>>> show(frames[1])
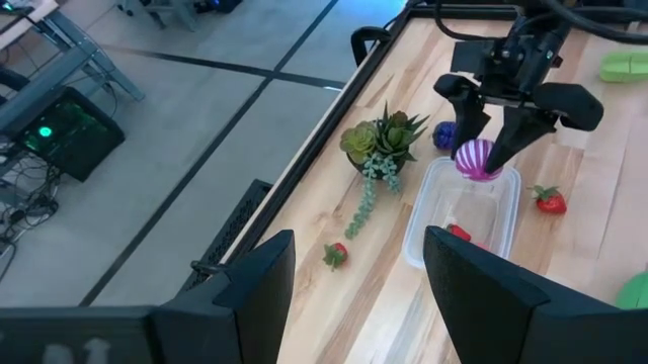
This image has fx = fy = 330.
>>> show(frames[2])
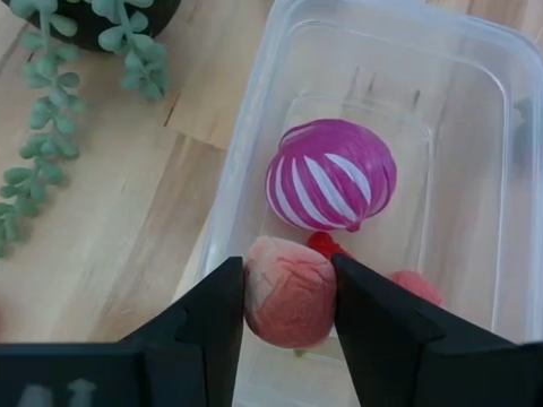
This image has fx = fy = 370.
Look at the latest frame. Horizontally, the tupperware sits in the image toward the right.
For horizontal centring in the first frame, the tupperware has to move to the left.
